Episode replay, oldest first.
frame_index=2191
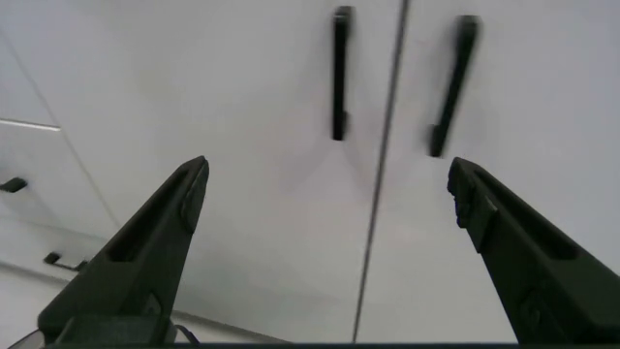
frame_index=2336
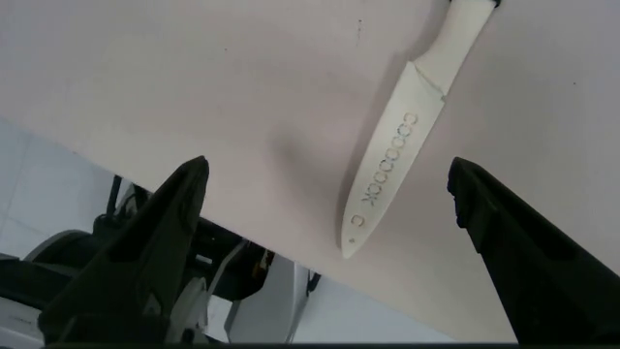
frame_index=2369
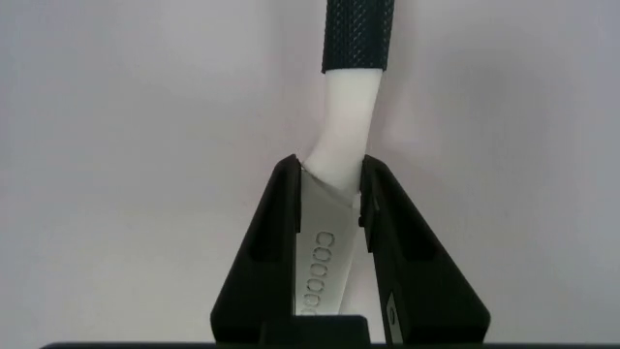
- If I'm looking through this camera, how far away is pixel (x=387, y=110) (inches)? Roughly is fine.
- Approximately 5 in.
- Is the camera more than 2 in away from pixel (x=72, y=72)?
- Yes.
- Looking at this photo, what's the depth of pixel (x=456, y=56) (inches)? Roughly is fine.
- Approximately 5 in.
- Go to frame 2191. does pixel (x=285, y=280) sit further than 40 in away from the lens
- No.
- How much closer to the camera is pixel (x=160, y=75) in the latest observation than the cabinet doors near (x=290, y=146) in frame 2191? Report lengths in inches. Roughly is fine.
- 7 in.
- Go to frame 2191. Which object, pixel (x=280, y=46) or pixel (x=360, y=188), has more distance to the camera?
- Pixel (x=360, y=188).
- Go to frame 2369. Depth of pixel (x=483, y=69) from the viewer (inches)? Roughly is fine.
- Approximately 5 in.
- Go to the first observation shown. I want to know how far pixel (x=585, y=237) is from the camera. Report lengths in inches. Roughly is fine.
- Approximately 11 in.
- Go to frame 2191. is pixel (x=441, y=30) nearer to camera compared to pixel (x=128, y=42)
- Yes.
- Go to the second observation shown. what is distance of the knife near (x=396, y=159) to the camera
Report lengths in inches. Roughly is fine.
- Approximately 7 in.
